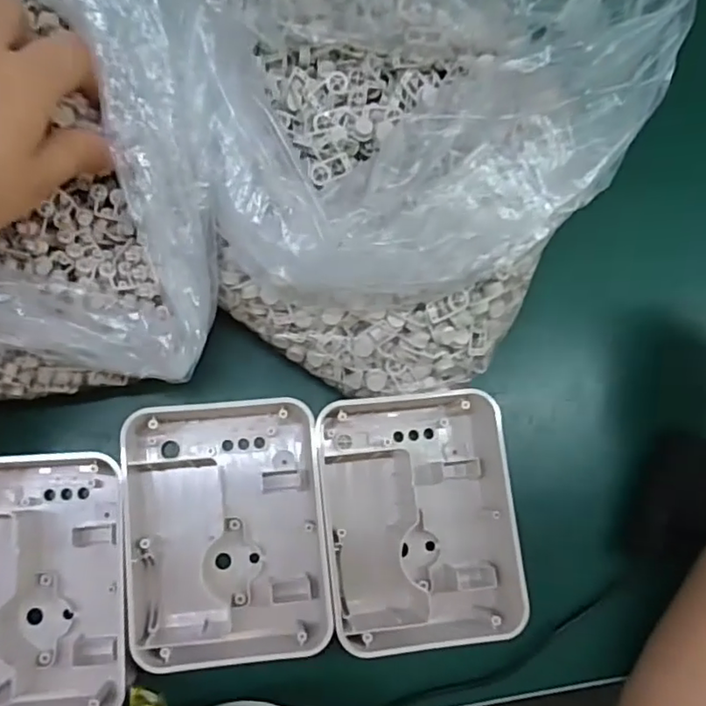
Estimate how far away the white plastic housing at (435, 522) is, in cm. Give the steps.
Opposite edges: (407, 396), (435, 650)
Real size ≈ 13.8 cm
Size in the image = √((435 − 407)² + (650 − 396)²) = 256 px
Focal length ≈ 600 px
Distance from the camera = focal length × real size ÷ size in the image = 600 × 13.8 ÷ 256 = 32.3 cm
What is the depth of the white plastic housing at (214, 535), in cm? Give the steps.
Opposite edges: (225, 402), (225, 666)
Real size ≈ 13.8 cm
Size in the image = 666 − 402 = 264 px
Distance from the camera = focal length × real size ÷ size in the image = 600 × 13.8 ÷ 264 = 31.4 cm
